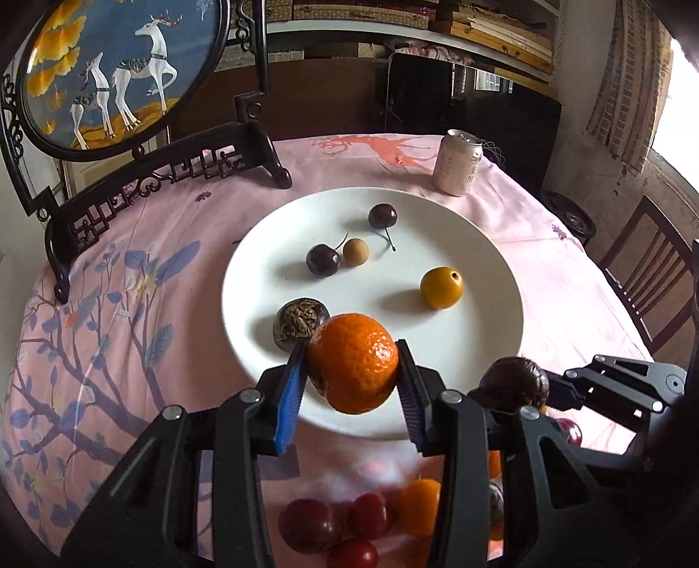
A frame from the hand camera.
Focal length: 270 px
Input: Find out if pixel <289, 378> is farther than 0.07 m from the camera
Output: Yes.
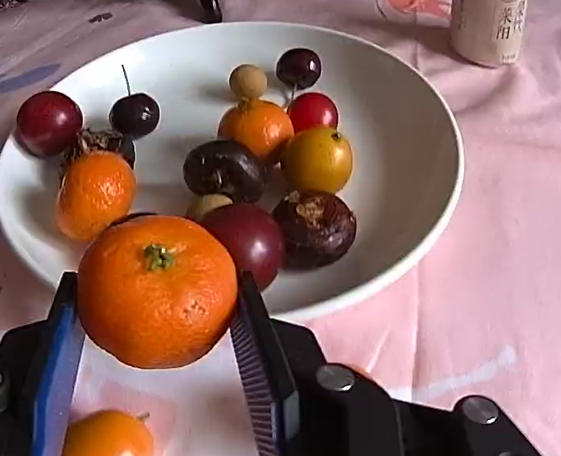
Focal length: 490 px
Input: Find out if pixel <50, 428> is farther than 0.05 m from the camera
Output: Yes.
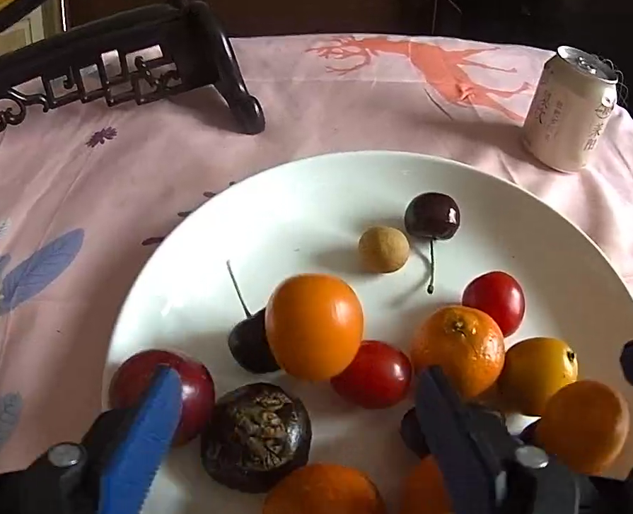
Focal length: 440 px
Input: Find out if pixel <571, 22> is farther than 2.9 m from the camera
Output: No.
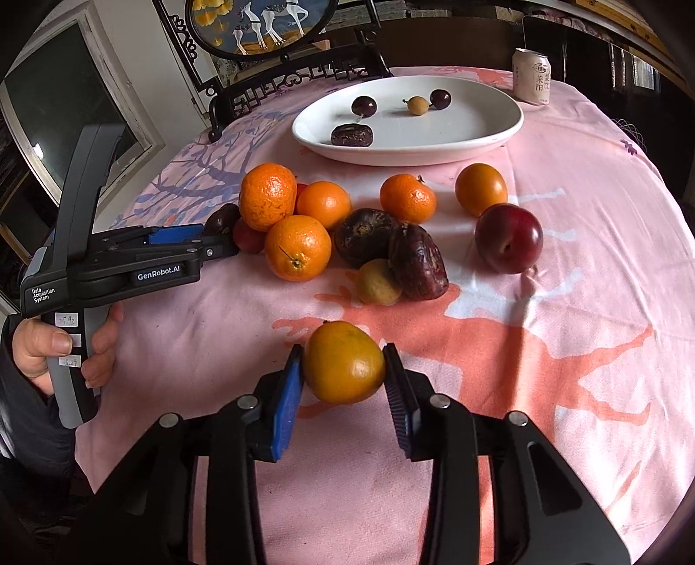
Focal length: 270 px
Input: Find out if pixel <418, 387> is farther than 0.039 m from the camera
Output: Yes.
